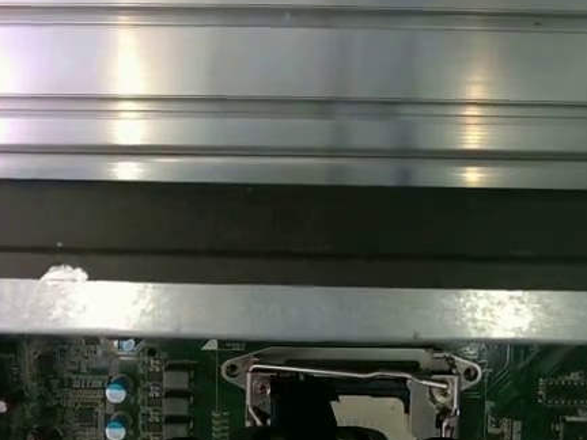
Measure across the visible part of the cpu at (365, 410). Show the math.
True size ≈ 3.2 cm
Edge pixels: (339, 397), (412, 433)
Apparent size = √((412 − 339)² + (433 − 397)²) = 81 px
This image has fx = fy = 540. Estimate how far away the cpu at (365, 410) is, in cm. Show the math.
Distance from the camera = focal length × true size / apparent size = 540 × 3.2 / 81 = 21.3 cm
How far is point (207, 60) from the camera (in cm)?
22.9
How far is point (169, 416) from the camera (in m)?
0.214
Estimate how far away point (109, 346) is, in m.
0.217
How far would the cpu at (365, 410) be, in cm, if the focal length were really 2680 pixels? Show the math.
Distance from the camera = focal length × true size / apparent size = 2680 × 3.2 / 81 = 105.9 cm
